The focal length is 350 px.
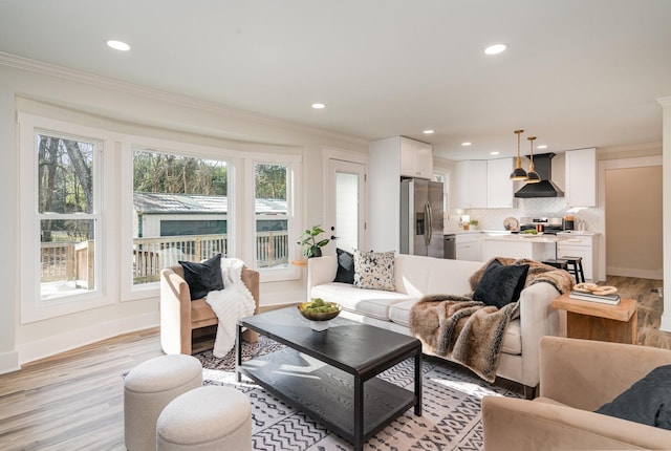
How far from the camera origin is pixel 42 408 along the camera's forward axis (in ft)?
7.63

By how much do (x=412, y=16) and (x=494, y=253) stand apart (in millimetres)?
4008

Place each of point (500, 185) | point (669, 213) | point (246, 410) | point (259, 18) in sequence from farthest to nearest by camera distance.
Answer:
point (500, 185), point (669, 213), point (259, 18), point (246, 410)

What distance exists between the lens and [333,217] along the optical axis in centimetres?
545

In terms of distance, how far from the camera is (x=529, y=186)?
7.28 m

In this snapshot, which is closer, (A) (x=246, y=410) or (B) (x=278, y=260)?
(A) (x=246, y=410)

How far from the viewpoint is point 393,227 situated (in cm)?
565

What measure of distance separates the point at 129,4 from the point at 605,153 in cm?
787

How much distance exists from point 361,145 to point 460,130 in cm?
156

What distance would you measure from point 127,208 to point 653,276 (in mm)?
9341

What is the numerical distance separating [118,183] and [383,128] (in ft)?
11.1

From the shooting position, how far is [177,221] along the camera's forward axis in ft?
14.1

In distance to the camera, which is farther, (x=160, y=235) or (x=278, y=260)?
(x=278, y=260)

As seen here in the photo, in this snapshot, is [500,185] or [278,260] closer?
[278,260]

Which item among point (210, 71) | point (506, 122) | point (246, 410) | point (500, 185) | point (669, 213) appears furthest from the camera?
point (500, 185)

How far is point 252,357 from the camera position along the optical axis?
10.3ft

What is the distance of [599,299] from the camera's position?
235 cm

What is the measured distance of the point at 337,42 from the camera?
2.55 m

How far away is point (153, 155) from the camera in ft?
13.4

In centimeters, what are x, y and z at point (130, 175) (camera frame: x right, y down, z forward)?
(-222, -54, 382)

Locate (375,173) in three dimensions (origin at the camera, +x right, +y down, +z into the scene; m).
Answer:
(0.67, -0.86, 5.87)

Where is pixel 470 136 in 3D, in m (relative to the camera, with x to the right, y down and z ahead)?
(2.14, -1.40, 5.59)

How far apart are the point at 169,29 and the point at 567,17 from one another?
2595 millimetres
